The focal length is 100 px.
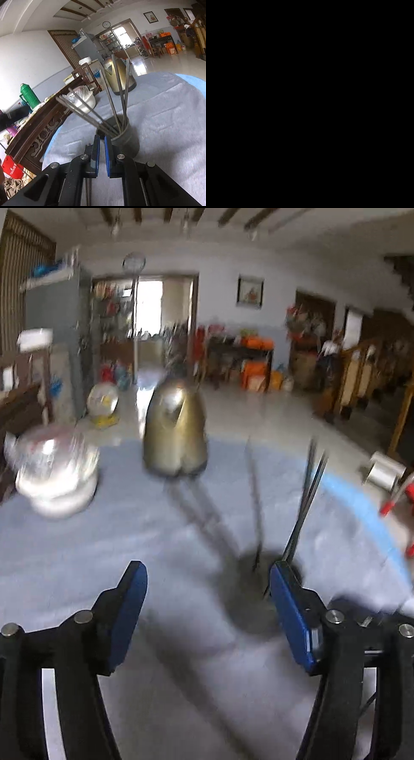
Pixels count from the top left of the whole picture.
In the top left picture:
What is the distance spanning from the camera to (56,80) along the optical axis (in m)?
1.97

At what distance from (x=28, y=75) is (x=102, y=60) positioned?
2056 millimetres

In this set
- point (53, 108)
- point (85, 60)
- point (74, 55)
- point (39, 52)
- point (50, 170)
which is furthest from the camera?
point (74, 55)

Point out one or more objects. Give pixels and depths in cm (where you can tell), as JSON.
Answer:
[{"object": "green plastic thermos", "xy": [28, 96], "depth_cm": 80.4}, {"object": "dark carved wooden sideboard", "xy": [43, 126], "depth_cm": 58.3}, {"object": "gold-coloured metal kettle", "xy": [121, 75]}, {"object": "pale grey fleece tablecloth", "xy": [170, 126], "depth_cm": 23.0}, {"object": "red box", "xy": [12, 169]}]

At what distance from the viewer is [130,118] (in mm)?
367

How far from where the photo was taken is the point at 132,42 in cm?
375.3

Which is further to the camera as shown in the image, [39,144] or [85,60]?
[85,60]

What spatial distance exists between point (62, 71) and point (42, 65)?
21.68 inches

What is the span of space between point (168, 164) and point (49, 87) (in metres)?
2.09

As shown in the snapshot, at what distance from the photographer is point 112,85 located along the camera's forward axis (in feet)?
1.83

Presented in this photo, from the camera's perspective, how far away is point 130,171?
0.06 m

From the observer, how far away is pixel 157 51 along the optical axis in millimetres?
3087

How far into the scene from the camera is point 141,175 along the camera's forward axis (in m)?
0.06

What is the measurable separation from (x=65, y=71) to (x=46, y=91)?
33.48 inches

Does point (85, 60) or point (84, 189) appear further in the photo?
point (85, 60)

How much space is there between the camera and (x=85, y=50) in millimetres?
2655

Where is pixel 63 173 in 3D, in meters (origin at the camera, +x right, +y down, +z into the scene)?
(-0.035, 0.060, 0.063)

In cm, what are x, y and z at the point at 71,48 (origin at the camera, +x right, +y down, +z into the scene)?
(-98.3, -177.4, 264.9)
